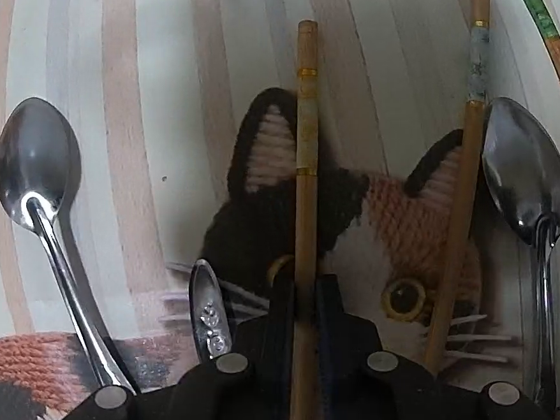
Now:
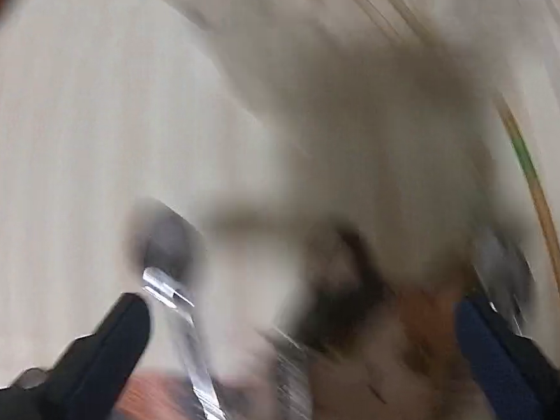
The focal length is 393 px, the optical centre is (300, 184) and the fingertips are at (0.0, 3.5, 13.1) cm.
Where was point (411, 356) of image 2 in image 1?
[398, 292]
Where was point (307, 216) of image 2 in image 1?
[234, 96]
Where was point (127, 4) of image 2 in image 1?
out of view
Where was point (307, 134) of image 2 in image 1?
out of view
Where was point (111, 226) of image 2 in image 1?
out of view
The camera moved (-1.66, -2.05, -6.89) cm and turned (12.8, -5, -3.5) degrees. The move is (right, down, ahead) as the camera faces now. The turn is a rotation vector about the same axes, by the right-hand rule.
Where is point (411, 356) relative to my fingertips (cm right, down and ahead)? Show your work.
Same point in image 1: (398, 292)
Lens distortion: too large to triangulate
Estimated depth ≈ 18.4 cm
Right of the camera ≈ 5.8 cm
Down from the camera ≈ 8.9 cm
From the fingertips = (right, down, depth) - fingertips = (5.8, 8.9, 18.4) - (0.0, 3.5, 13.1) = (5.8, 5.4, 5.3) cm
Between the fingers? no
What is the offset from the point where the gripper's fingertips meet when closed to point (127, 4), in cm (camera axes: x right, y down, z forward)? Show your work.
Same point in image 1: out of view, so can't triangulate
Estimated depth ≈ 26.0 cm
Right of the camera ≈ -13.3 cm
Down from the camera ≈ -13.9 cm
From the fingertips = (right, down, depth) - fingertips = (-13.3, -13.9, 26.0) - (0.0, 3.5, 13.1) = (-13.3, -17.4, 12.9) cm
Between the fingers? no
